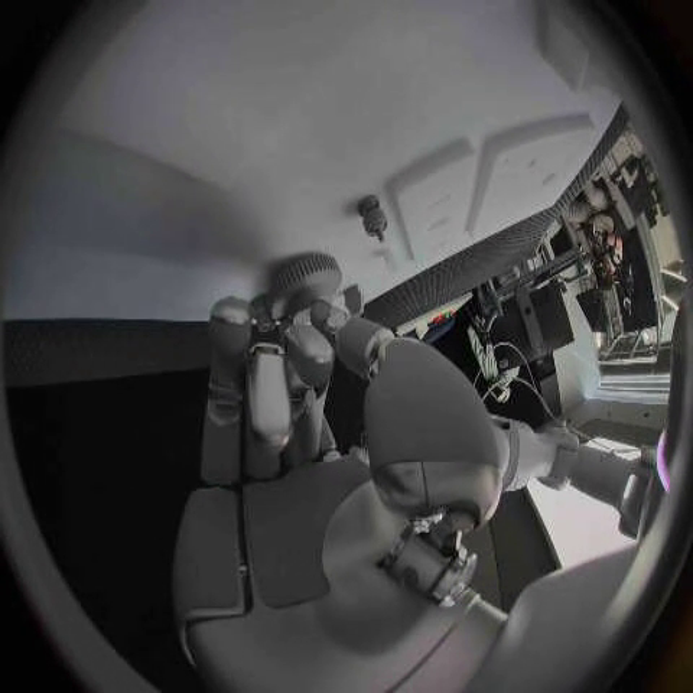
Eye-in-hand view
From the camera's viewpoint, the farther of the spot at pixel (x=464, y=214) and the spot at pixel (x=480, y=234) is the spot at pixel (x=480, y=234).
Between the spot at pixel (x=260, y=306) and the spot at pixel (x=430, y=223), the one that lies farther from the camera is the spot at pixel (x=260, y=306).
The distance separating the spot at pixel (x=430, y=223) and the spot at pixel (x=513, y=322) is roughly 121.3 cm.
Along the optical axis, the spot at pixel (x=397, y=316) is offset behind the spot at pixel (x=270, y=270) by 37.5 cm.
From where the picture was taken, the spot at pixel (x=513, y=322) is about 87.8 cm away.
